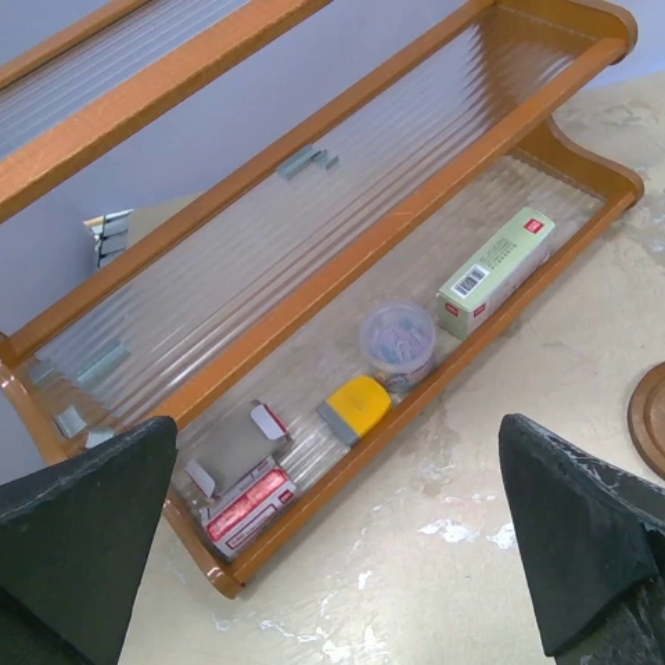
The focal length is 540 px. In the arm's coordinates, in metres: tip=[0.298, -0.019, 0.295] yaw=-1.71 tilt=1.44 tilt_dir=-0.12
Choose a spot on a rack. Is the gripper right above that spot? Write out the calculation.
Rack: at (230, 311)
Going straight down, the gripper lands at: (428, 597)
Gap right in the image ≈ -0.100 m
Gap up in the image ≈ 0.146 m
Image right, in the arm's axes = (cos(yaw), sin(yaw)) = (cos(-1.71), sin(-1.71)) = (-0.139, -0.990)
Image up, in the arm's axes = (-sin(yaw), cos(yaw)) = (0.990, -0.139)
Move = gap right × image right + gap up × image up = -0.100 × (-0.139, -0.990) + 0.146 × (0.990, -0.139) = (0.158, 0.079) m
Goal = tip + move = (0.298, -0.019) + (0.158, 0.079) = (0.456, 0.060) m
Distance to move = √(0.158² + 0.079²) = 0.177 m
Lined up (within 0.02 m)? 0.177 ≥ 0.02, so no
